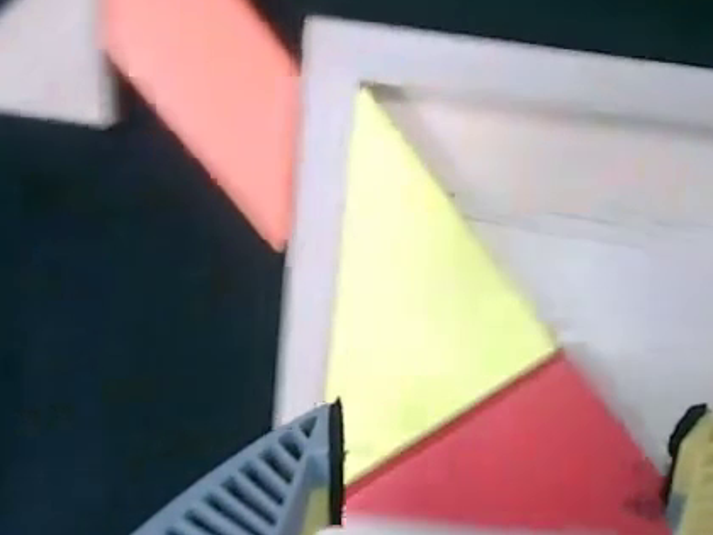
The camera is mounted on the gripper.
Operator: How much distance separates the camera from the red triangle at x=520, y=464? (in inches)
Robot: 7.1 in
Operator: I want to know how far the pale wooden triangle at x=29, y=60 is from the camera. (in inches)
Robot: 5.9 in
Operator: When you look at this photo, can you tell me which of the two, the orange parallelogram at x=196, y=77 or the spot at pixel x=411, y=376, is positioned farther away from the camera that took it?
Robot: the spot at pixel x=411, y=376
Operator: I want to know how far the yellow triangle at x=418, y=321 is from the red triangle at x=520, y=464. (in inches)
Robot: 1.8 in
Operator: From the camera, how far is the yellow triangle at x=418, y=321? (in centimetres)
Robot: 16.8 cm
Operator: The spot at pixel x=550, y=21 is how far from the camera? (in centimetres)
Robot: 14.8 cm
